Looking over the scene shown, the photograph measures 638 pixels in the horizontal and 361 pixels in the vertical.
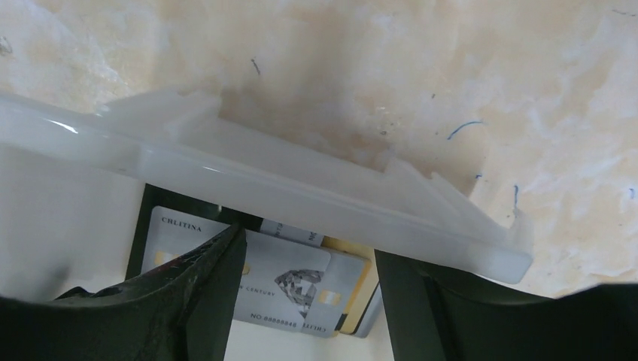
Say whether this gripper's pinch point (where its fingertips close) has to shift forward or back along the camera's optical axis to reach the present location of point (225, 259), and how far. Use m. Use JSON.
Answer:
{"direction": "back", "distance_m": 0.034}

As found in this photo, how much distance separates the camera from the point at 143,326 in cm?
6.1

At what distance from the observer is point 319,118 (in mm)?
155

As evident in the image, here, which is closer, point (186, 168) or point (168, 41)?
point (186, 168)

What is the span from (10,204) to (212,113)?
110 mm

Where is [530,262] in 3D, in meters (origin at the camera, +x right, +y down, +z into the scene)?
(0.061, 0.023, 0.094)

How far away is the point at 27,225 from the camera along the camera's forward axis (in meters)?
0.160

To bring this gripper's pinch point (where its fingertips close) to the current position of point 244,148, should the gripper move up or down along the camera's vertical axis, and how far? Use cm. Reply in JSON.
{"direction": "up", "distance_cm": 3.5}

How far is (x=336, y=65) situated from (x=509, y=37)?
81 mm

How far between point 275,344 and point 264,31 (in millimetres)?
166

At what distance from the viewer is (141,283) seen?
0.261ft

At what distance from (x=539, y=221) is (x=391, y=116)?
4.17 inches

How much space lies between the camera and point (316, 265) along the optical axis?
0.164 meters

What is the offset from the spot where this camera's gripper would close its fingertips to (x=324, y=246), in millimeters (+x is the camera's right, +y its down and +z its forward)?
(7, 12, 15)

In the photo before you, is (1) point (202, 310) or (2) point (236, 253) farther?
(2) point (236, 253)

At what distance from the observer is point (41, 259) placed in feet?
0.546

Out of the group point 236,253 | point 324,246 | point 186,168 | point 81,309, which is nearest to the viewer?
point 81,309

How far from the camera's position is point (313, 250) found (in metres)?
0.160

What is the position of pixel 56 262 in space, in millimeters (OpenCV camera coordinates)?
(-137, 42, 168)

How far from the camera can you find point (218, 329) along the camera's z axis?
0.108m

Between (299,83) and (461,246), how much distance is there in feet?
0.325

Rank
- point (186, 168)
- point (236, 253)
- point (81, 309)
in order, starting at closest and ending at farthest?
point (81, 309), point (186, 168), point (236, 253)

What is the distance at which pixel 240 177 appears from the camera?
0.258ft

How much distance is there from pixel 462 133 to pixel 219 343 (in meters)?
0.141

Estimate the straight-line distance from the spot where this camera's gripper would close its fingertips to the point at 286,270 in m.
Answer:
0.031

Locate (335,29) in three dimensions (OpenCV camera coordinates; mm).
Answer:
(7, -67, 143)

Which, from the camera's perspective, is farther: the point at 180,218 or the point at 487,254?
the point at 180,218
